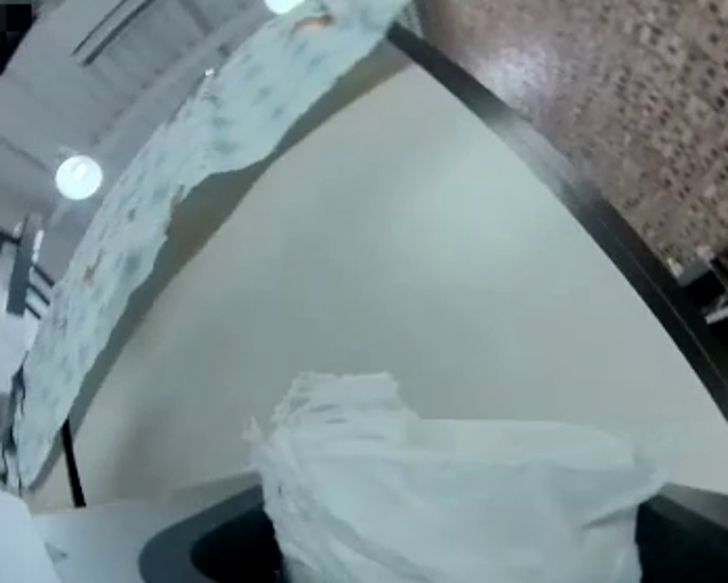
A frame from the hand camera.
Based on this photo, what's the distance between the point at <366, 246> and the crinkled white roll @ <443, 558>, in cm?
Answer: 22.3
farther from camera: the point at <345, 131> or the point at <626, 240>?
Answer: point at <345, 131>
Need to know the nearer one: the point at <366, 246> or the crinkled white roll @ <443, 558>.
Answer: crinkled white roll @ <443, 558>
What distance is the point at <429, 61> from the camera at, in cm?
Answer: 29.3
